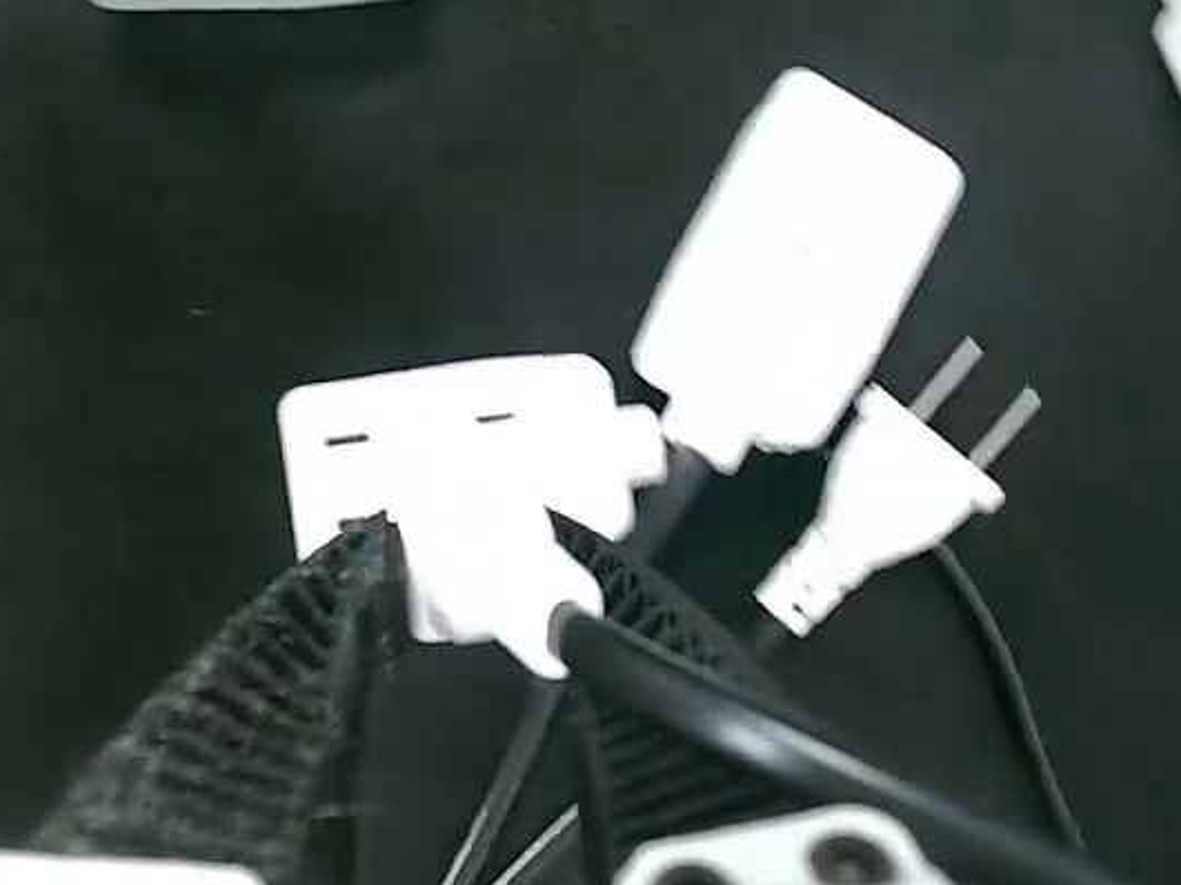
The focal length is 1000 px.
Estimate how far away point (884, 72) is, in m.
0.16
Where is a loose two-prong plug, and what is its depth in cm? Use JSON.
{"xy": [904, 479], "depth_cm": 14.8}
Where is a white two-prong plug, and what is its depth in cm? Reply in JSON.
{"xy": [481, 554], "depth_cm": 12.2}
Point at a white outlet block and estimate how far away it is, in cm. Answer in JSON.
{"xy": [434, 432], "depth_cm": 13.4}
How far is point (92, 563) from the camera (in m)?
0.16
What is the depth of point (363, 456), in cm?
13.5
